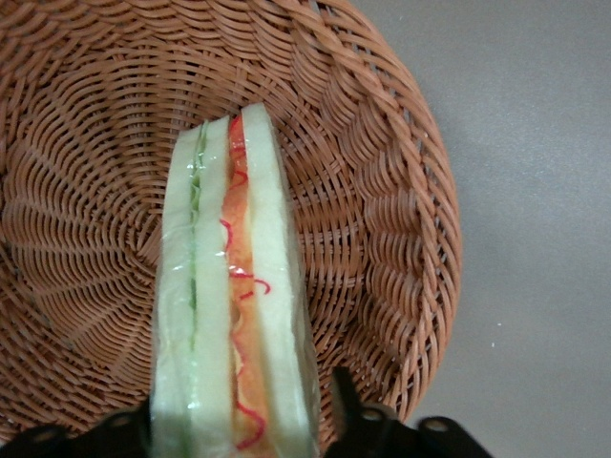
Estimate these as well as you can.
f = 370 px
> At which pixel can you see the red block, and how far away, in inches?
I can't see the red block here.
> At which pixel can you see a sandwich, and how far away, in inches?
(234, 287), 5.1 inches
